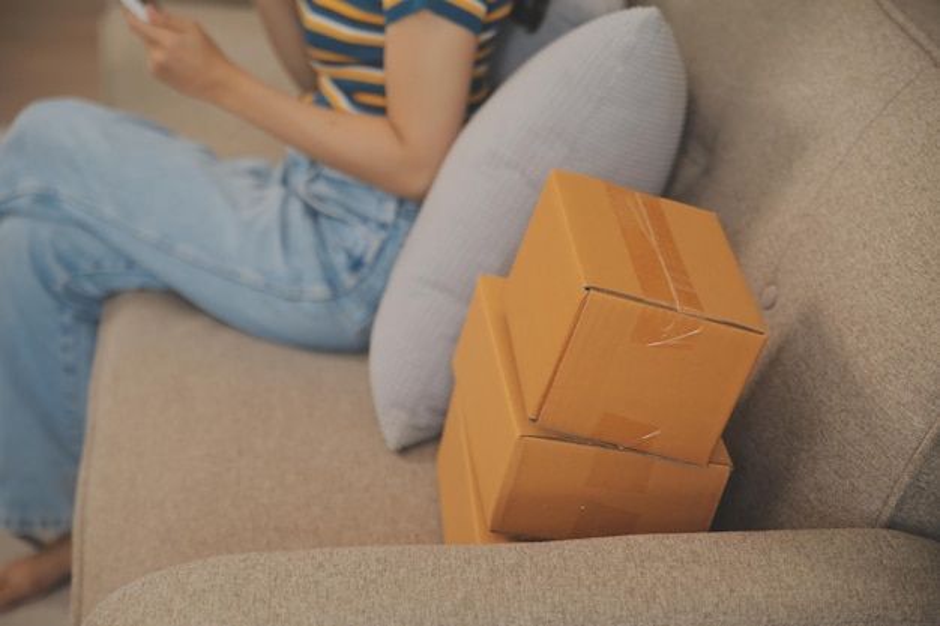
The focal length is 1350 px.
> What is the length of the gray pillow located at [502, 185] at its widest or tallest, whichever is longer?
around 42.0 cm
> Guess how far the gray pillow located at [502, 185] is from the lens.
around 118.5 cm
